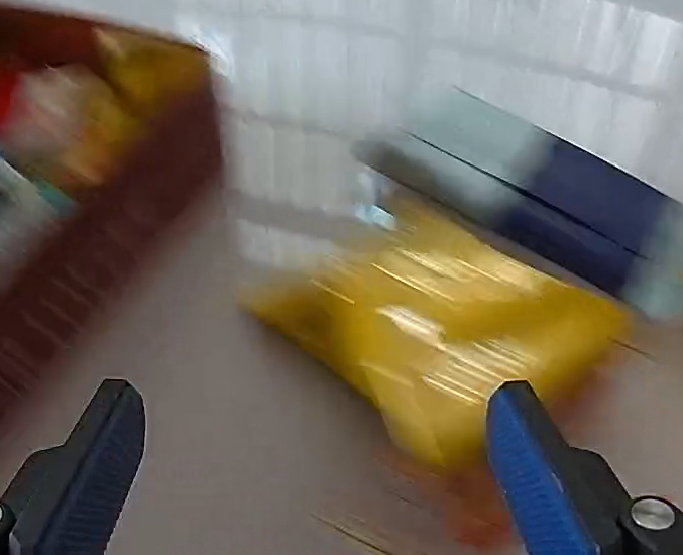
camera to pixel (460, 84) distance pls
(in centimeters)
Roughly 28.2 cm.

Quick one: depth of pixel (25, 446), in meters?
Roughly 0.168 m.

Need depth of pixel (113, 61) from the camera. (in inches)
Roughly 9.4 in.

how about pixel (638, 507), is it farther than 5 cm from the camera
Yes.

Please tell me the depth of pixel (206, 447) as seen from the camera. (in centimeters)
Roughly 17.2 cm.

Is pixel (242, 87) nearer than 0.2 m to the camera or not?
No.

